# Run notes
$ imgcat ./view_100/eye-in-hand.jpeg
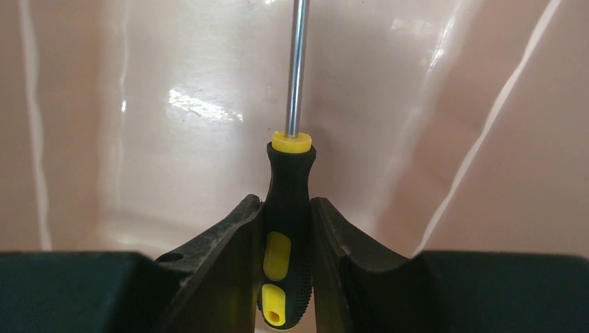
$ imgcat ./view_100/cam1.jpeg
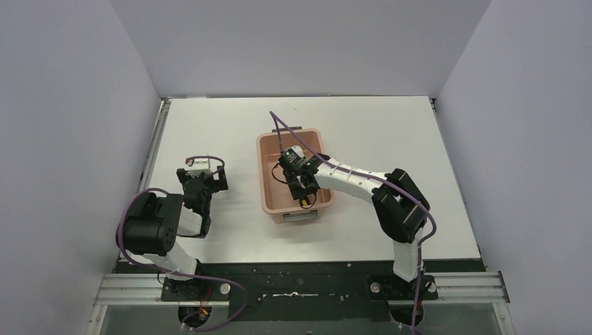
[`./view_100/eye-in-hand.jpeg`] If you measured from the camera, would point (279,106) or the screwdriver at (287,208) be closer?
screwdriver at (287,208)

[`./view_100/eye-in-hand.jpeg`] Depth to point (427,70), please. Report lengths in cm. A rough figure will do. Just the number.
15

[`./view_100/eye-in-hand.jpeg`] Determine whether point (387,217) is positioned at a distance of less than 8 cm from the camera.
no

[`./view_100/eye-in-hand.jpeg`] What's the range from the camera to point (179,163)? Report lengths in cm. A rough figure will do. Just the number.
16

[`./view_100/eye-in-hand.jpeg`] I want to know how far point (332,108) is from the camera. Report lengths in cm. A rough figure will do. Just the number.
15

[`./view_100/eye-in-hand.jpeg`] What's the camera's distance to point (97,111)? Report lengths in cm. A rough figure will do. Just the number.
14

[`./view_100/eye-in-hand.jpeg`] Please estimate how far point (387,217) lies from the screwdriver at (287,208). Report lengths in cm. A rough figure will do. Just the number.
8

